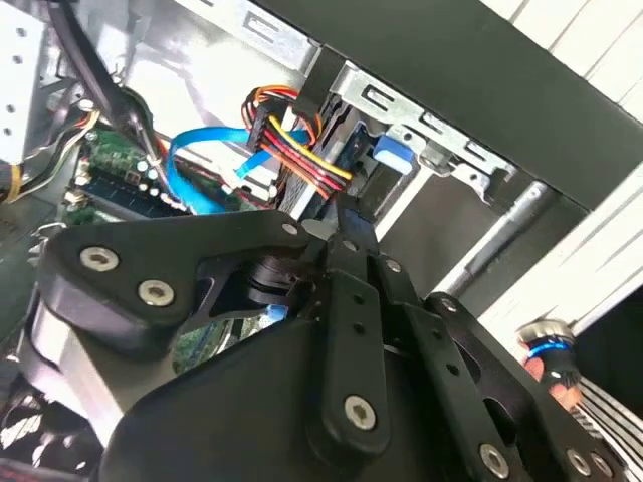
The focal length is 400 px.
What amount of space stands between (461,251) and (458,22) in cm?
10.8

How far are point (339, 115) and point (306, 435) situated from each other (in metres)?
0.175

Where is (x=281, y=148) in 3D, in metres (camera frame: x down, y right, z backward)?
(-0.039, -0.017, -0.173)

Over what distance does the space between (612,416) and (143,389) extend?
67.5 cm

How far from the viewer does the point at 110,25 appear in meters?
0.228

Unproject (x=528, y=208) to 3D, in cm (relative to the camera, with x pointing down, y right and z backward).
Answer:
(-1.3, 9.0, -17.0)

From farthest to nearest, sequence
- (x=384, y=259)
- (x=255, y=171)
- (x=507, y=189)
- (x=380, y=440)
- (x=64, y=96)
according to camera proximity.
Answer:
(x=255, y=171) → (x=64, y=96) → (x=507, y=189) → (x=384, y=259) → (x=380, y=440)

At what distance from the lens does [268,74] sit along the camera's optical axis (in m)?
0.299

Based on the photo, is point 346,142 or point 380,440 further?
point 346,142

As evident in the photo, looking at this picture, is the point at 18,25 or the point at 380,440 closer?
the point at 380,440

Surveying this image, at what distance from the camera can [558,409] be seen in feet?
0.315

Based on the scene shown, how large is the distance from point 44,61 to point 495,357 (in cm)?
18.4

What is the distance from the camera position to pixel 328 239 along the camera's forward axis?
12.5cm

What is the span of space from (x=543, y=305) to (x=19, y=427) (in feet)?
1.662

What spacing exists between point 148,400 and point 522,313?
45.5 centimetres

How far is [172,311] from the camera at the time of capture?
0.237 feet

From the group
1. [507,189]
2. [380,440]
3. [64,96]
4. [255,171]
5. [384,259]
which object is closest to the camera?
[380,440]

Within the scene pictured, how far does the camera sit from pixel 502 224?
17.6 cm

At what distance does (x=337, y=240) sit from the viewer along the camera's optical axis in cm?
12.2

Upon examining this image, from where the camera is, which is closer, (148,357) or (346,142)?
(148,357)

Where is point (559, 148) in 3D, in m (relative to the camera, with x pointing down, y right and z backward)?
(-0.034, 0.091, -0.151)

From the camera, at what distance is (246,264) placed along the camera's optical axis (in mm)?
109

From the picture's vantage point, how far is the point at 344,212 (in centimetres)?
14.5
